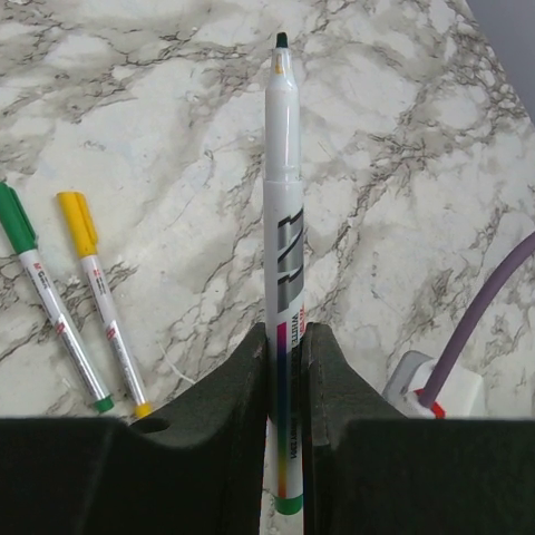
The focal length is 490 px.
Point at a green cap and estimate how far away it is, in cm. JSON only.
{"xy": [1, 195], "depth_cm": 26.3}
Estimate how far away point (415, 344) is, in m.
0.432
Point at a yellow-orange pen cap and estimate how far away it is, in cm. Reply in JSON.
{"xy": [74, 205], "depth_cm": 28.3}
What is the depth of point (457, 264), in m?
0.489
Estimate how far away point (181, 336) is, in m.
0.314
